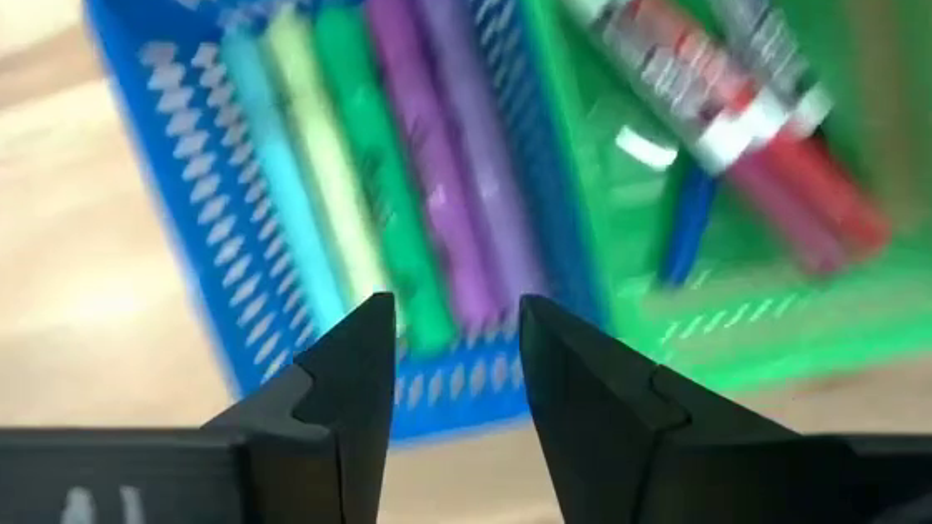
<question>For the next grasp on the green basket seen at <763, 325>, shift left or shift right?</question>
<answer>right</answer>
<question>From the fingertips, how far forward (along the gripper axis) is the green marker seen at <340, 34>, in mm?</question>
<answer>88</answer>
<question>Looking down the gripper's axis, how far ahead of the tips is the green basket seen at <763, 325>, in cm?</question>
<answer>4.5</answer>
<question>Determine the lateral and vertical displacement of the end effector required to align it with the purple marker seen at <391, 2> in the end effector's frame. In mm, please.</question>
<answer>left: 18, up: 65</answer>
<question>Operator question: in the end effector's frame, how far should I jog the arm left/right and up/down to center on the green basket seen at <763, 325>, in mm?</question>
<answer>right: 94, down: 26</answer>
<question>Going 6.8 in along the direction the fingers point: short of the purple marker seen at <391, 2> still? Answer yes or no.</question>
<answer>no</answer>
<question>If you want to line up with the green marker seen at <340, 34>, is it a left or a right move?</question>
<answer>left</answer>
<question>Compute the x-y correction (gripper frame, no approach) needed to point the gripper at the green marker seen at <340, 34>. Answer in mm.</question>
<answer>left: 35, up: 55</answer>
